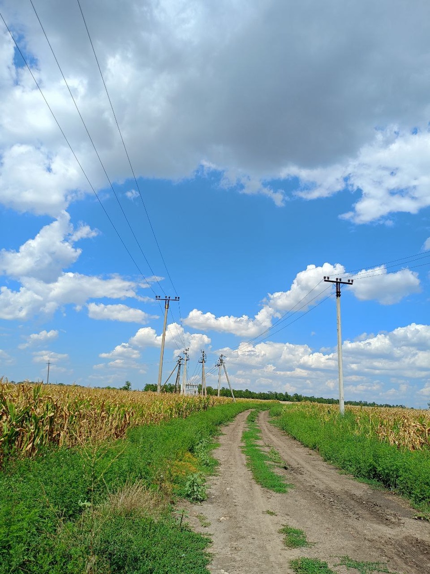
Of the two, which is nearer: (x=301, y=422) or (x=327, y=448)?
(x=327, y=448)

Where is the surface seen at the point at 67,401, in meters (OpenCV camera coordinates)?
(-4.87, 3.77, 12.12)

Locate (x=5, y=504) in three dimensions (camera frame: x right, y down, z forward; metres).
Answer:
(-3.10, 3.23, 5.45)

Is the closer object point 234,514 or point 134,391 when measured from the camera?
point 234,514

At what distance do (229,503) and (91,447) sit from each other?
391 cm

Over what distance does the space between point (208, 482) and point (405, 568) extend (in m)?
6.65

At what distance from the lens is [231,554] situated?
6551 mm

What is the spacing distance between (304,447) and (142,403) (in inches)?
365

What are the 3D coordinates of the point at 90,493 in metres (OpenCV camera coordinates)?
(-2.59, 4.28, 7.61)

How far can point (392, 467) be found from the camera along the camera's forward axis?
1184 centimetres

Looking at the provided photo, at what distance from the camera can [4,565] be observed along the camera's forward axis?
15.0 ft

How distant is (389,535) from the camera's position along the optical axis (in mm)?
7824

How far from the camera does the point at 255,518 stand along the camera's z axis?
8.50m

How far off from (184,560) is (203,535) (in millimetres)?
1576

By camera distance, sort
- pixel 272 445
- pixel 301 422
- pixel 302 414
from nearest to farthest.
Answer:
pixel 272 445, pixel 301 422, pixel 302 414

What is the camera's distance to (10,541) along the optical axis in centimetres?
477

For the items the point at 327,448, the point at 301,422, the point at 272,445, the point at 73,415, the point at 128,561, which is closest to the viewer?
the point at 128,561

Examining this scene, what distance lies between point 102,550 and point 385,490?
9781mm

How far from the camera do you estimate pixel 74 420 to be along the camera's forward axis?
12055 millimetres

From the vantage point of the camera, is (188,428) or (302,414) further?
(302,414)

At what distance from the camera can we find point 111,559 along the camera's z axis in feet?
17.6

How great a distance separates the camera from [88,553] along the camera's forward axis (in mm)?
5332

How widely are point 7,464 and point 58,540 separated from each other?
13.7ft
